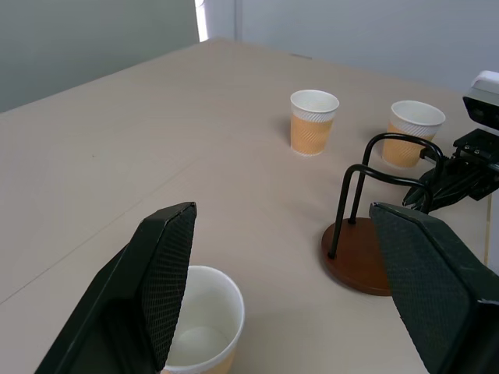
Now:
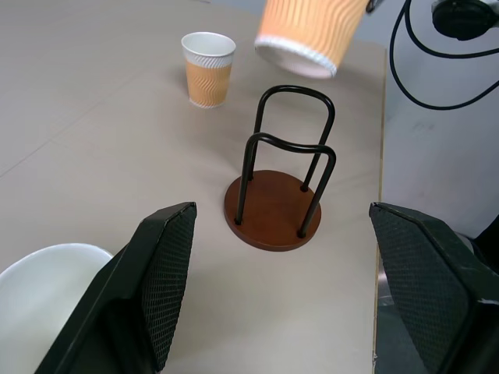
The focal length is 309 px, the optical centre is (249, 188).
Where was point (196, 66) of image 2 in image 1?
[301, 120]
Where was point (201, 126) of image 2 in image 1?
[300, 173]
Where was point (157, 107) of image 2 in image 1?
[262, 153]
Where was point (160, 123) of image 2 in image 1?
[264, 167]
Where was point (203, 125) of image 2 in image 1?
[302, 171]
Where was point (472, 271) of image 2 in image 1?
on the gripper
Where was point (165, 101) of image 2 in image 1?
[269, 148]
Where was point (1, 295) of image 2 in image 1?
hidden
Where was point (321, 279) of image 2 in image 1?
hidden
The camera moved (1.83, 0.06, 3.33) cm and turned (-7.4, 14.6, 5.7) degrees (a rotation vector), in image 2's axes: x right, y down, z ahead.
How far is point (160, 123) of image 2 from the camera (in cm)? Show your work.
Same point in image 1: (264, 167)
Lens distortion: small
With the camera's turn undone = (264, 167) rotated by (7.4, -14.6, -5.7) degrees = (180, 128)
Disparity in x = 180 - 160 = 20 px
Pixels from centre = 180 - 249 = -69 px
Depth = (focal length * move right - pixels from centre * move ahead) / disparity = (309 * 1.83 - (-69) * 3.33) / 20 = (565.47 - (-229.77)) / 20 = 795.24 / 20 = 39.8 cm
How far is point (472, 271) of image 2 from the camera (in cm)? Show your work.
Same point in image 1: it moves with the camera, so can't triangulate
Depth by eye: about 6.3 cm
